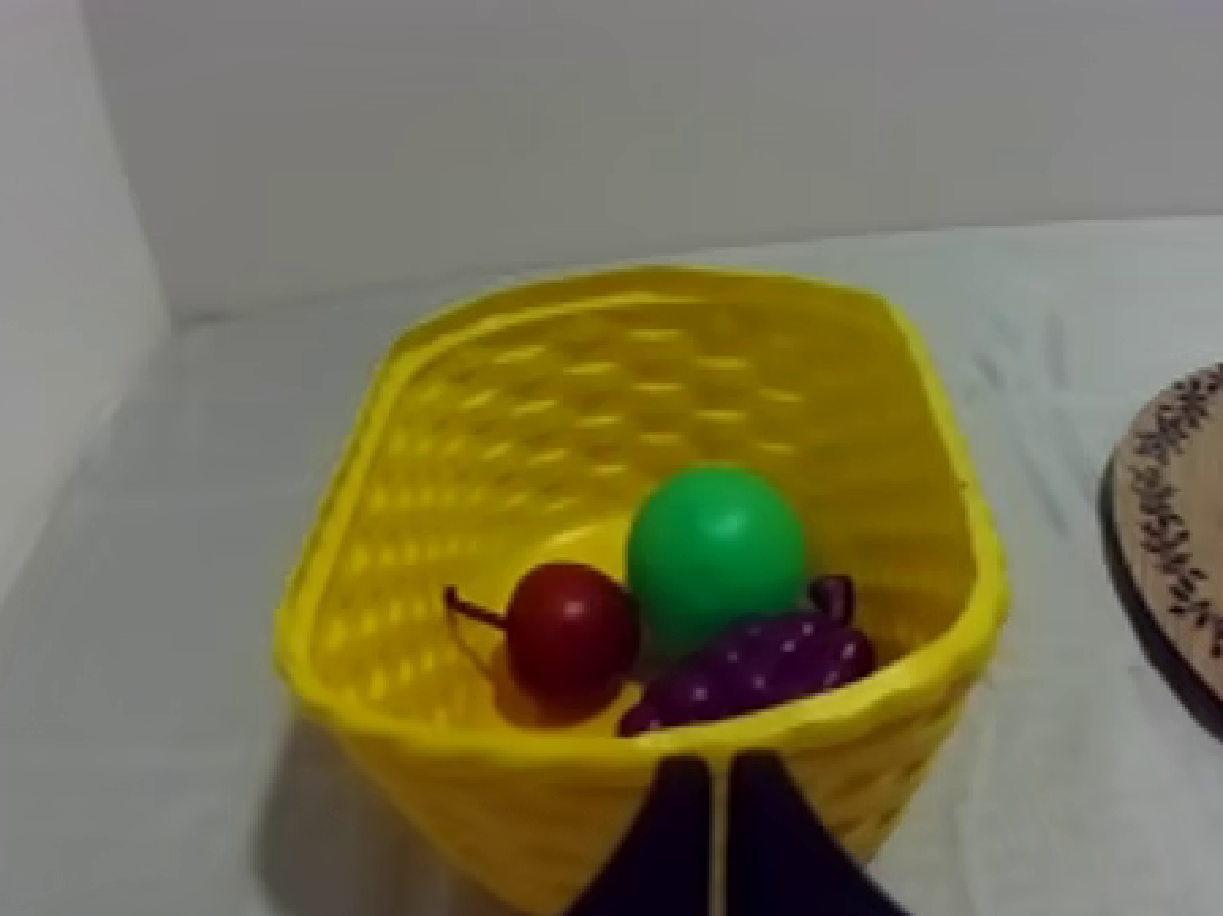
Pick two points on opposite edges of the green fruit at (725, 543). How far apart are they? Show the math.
Physical span ≈ 6.4 cm
Opposite edges: (630, 585), (795, 514)
Span in the image = √((795 − 630)² + (585 − 514)²) = 180 px
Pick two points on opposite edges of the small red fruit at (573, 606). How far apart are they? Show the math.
Physical span ≈ 4.8 cm
Opposite edges: (508, 662), (610, 576)
Span in the image = √((610 − 508)² + (662 − 576)²) = 133 px
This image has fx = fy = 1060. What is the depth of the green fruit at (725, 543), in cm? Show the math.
Distance from the camera = focal length × physical span ÷ span in the image = 1060 × 6.4 ÷ 180 = 37.7 cm
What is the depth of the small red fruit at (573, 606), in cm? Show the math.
Distance from the camera = focal length × physical span ÷ span in the image = 1060 × 4.8 ÷ 133 = 38.3 cm
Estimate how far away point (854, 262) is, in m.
0.663
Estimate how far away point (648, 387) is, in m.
0.427
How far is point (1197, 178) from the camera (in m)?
0.669
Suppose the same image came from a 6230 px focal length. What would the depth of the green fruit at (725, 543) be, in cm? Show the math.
Distance from the camera = focal length × physical span ÷ span in the image = 6230 × 6.4 ÷ 180 = 221.5 cm
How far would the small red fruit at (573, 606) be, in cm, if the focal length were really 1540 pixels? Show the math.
Distance from the camera = focal length × physical span ÷ span in the image = 1540 × 4.8 ÷ 133 = 55.6 cm
